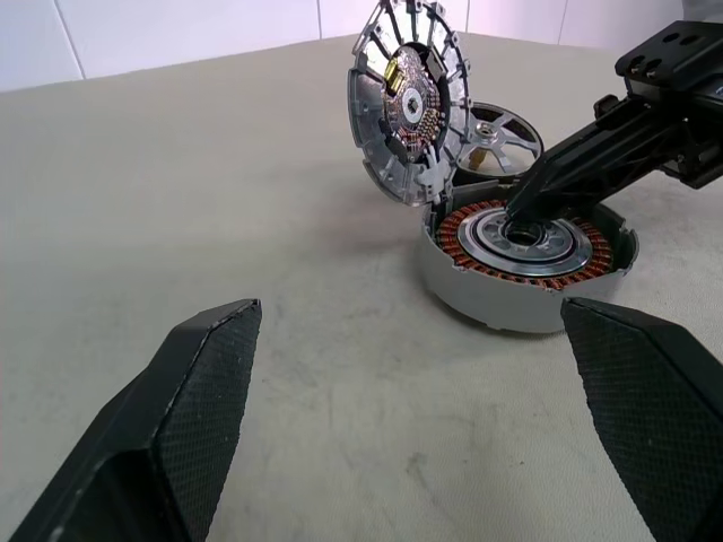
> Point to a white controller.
There isn't a white controller in this view.
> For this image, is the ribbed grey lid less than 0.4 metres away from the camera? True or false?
true
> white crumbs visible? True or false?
false
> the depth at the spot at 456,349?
The depth is 0.17 metres.
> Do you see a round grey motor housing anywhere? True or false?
true
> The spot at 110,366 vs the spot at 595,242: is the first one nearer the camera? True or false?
true
